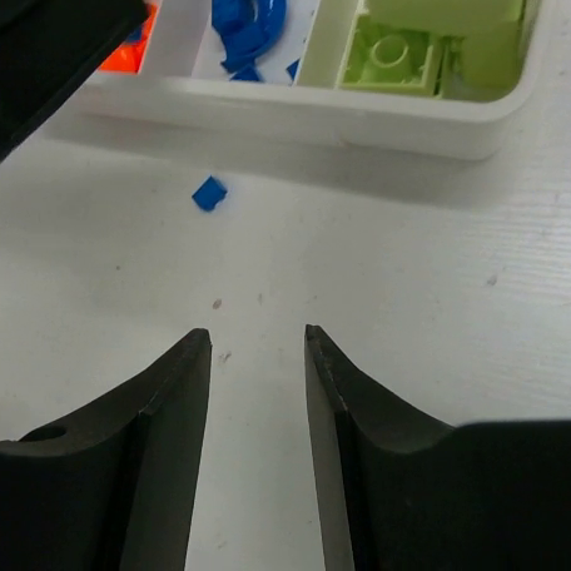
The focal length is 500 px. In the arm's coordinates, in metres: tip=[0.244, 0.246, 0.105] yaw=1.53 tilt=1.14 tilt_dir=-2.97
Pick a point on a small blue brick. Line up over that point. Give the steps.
Small blue brick: pixel (212, 192)
Going straight down, the gripper lands at: (342, 352)
Offset right in the image ≈ -0.062 m
Offset up in the image ≈ 0.084 m
Image right, in the arm's axes = (cos(yaw), sin(yaw)) = (cos(1.53), sin(1.53)) = (0.041, 0.999)
Image up, in the arm's axes = (-sin(yaw), cos(yaw)) = (-0.999, 0.041)
Move = offset right × image right + offset up × image up = -0.062 × (0.041, 0.999) + 0.084 × (-0.999, 0.041) = (-0.086, -0.058) m
Goal = tip + move = (0.244, 0.246) + (-0.086, -0.058) = (0.158, 0.188) m
Length of the move = √((-0.086)² + (-0.058)²) = 0.104 m
Lined up to begin with (within 0.02 m)? 0.104 ≥ 0.02, so no
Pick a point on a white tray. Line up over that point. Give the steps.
White tray: pixel (180, 88)
Going straight down, the gripper lands at: (342, 352)
Offset right in the image ≈ -0.042 m
Offset up in the image ≈ 0.105 m
Image right, in the arm's axes = (cos(yaw), sin(yaw)) = (cos(1.53), sin(1.53)) = (0.041, 0.999)
Image up, in the arm's axes = (-sin(yaw), cos(yaw)) = (-0.999, 0.041)
Move = offset right × image right + offset up × image up = -0.042 × (0.041, 0.999) + 0.105 × (-0.999, 0.041) = (-0.107, -0.038) m
Goal = tip + move = (0.244, 0.246) + (-0.107, -0.038) = (0.137, 0.208) m
Length of the move = √((-0.107)² + (-0.038)²) = 0.114 m
Lined up to begin with (within 0.02 m)? 0.114 ≥ 0.02, so no
